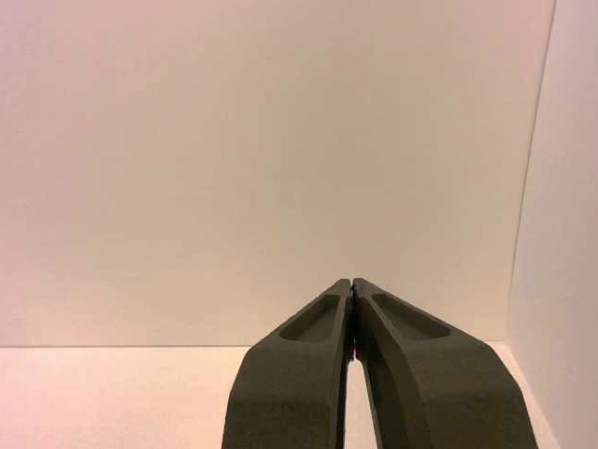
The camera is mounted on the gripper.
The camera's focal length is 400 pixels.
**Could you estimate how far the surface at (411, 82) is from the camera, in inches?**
19 in

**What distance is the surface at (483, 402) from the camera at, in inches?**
3 in

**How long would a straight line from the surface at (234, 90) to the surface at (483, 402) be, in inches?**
20 in

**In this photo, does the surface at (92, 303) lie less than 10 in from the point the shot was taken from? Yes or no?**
No

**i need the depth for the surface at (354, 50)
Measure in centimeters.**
48 cm

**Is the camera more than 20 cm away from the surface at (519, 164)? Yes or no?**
Yes

